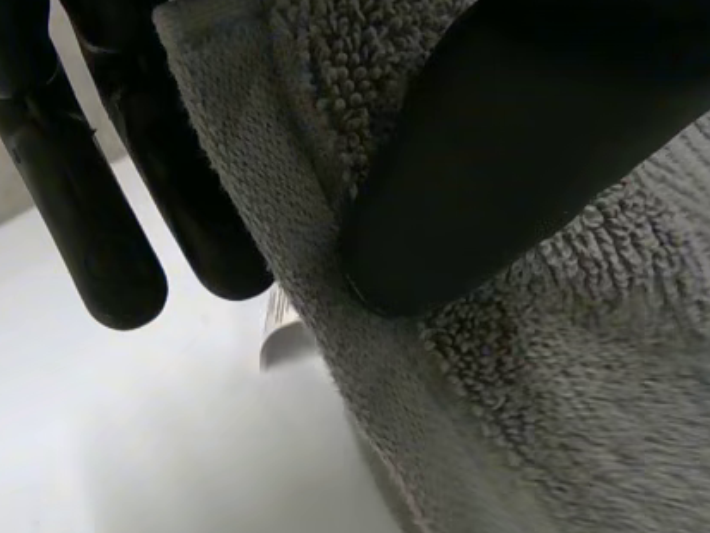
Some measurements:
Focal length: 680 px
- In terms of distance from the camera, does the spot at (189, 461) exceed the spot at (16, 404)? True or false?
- False
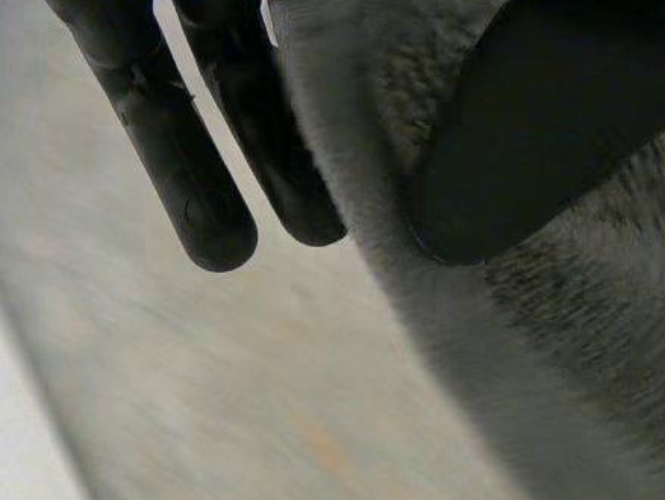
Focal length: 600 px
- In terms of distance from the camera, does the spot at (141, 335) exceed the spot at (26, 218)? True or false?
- False
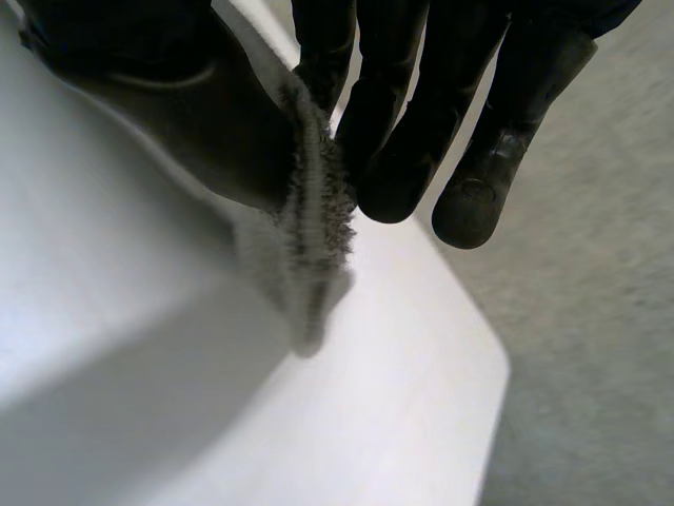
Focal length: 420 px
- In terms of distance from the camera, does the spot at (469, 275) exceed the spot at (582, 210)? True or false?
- True
